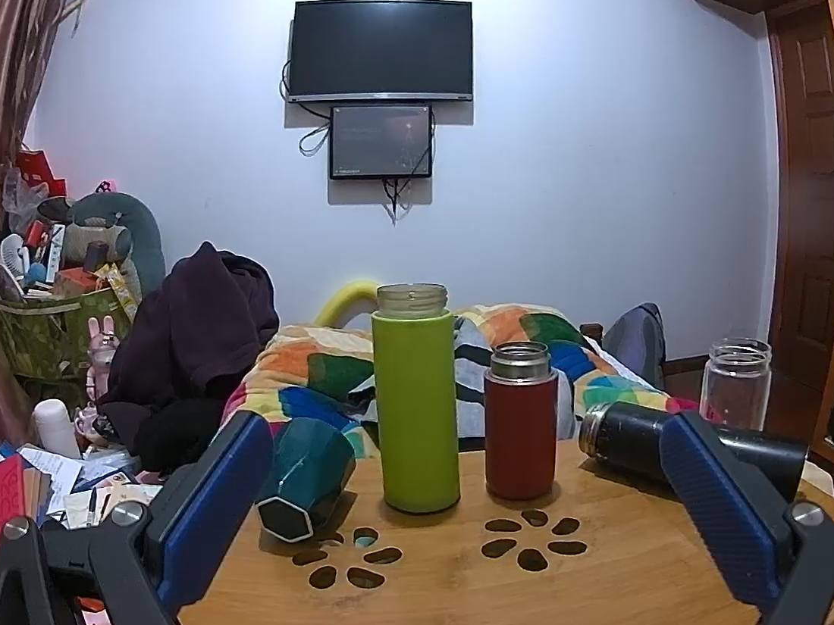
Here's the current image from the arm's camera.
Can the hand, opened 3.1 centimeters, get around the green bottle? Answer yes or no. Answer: No
